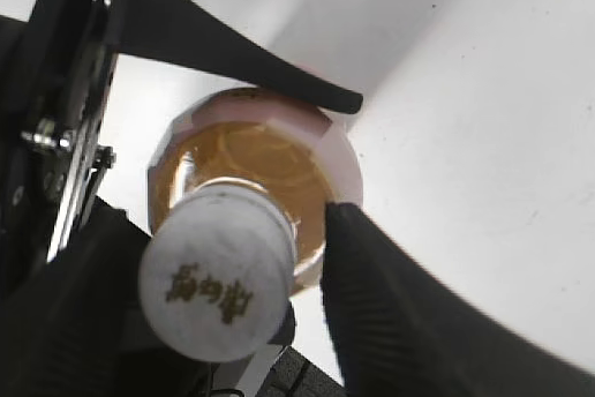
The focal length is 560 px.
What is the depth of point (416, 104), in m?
0.305
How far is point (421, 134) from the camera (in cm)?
30.7
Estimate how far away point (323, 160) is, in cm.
14.9
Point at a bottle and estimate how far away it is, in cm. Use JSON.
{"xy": [246, 169], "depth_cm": 14.3}
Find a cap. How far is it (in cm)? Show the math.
Location: (218, 263)
Opposite edges: (196, 358), (238, 186)
Span in pixels = sqrt((238 - 196)^2 + (358 - 186)^2) = 177 px
Actual span: about 3.5 cm
Distance = focal length * actual span / span in pixels = 560 * 3.5 / 177 = 11.1 cm
